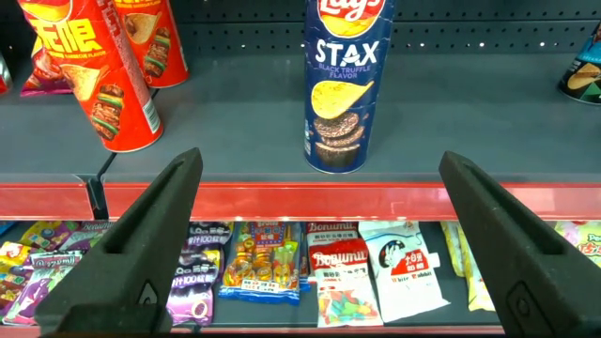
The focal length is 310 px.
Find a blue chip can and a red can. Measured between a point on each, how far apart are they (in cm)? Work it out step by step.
Blue chip can: pixel (580, 80), depth ≈ 39.3 cm
Red can: pixel (76, 24), depth ≈ 24.9 cm
Gap across the image ≈ 54.2 cm
Depth gap = 39.3 - 24.9 = 14.4 cm
Straight-line distance = √(gap across the image² + depth gap²) = √(54.2² + 14.4²) = 56.1 cm
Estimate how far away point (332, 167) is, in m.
0.29
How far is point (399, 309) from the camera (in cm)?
60.3
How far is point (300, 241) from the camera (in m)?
0.69
